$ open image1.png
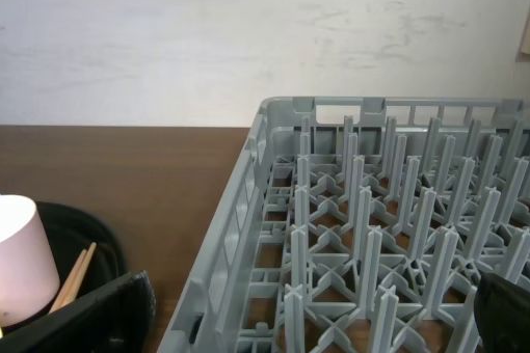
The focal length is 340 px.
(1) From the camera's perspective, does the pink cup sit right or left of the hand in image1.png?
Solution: left
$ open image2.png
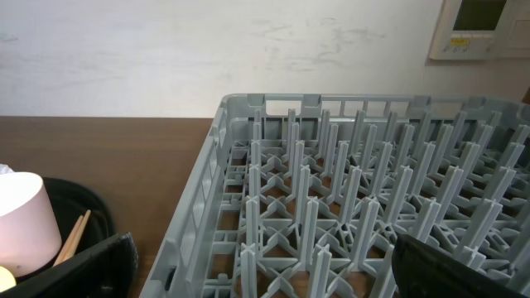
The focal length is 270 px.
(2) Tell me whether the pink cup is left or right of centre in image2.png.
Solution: left
